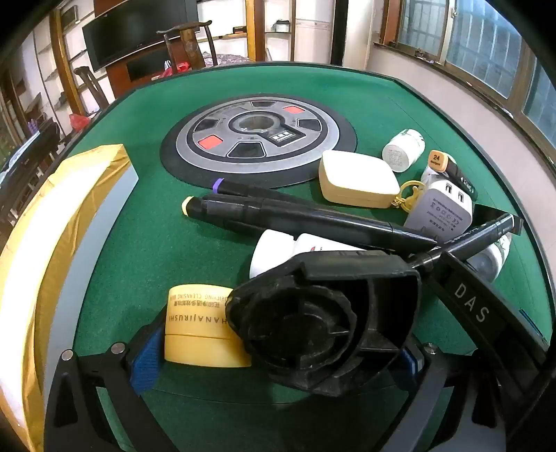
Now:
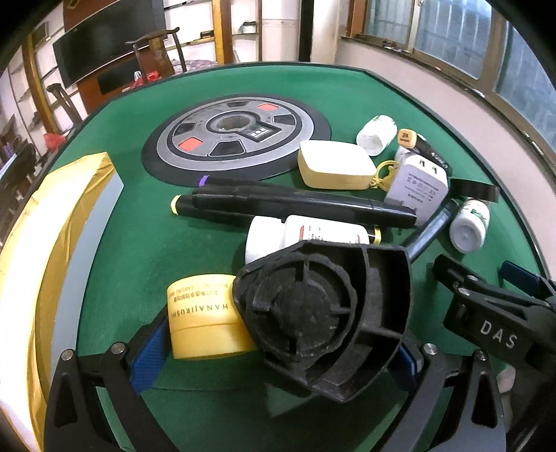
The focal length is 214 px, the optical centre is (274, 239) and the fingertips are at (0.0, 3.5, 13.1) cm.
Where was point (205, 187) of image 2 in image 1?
[217, 193]
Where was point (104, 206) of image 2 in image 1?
[116, 199]
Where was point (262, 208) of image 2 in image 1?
[274, 221]
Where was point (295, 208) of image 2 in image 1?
[308, 226]
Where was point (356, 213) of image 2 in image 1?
[372, 238]
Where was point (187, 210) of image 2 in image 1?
[197, 214]
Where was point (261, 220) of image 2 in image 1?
[271, 235]
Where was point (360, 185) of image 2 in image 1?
[381, 204]
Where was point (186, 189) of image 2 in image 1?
[200, 190]
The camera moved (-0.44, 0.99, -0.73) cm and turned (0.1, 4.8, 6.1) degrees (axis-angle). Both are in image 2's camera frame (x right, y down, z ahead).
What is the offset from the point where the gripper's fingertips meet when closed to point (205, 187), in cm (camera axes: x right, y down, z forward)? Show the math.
Same point in image 1: (217, 193)
Lens distortion: too large to triangulate
Depth by eye ~ 14.2 cm
Right of the camera ~ -4.9 cm
Down from the camera ~ -3.7 cm
From the fingertips = (right, down, depth) - fingertips = (-4.9, -3.7, 14.2) - (0.0, 3.5, 13.1) = (-4.9, -7.2, 1.1) cm
Between the fingers? no
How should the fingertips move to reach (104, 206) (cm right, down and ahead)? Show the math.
Same point in image 1: (116, 199)
Lens distortion: too large to triangulate
Depth by eye ~ 14.5 cm
Right of the camera ~ -15.2 cm
Down from the camera ~ -3.0 cm
From the fingertips = (right, down, depth) - fingertips = (-15.2, -3.0, 14.5) - (0.0, 3.5, 13.1) = (-15.2, -6.5, 1.4) cm
Between the fingers? no
